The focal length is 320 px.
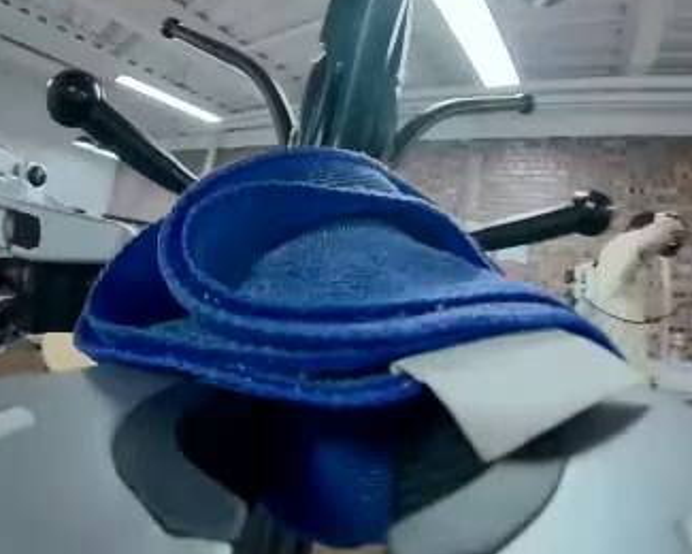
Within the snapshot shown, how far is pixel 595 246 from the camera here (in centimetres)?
190.4

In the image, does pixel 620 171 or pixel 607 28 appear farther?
pixel 620 171

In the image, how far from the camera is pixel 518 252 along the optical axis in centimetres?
221.5

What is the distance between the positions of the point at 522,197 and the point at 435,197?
2.327 feet

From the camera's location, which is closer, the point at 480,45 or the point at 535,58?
the point at 480,45

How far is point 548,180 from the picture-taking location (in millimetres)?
2050

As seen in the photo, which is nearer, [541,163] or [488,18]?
[488,18]

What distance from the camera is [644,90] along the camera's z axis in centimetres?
131.7

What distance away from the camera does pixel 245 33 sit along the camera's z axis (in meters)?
2.115

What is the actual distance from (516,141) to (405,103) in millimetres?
949

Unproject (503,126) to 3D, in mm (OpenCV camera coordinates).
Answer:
(1264, -1118, 2174)

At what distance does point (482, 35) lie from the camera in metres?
1.072

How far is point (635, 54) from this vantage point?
1.192 meters

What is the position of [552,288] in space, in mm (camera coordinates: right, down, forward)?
(1435, 152, 2090)

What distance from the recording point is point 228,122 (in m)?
3.833

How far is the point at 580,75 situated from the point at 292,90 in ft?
9.083

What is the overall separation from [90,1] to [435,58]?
2662 millimetres

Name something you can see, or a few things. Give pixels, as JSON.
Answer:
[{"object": "cloth", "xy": [309, 271]}]
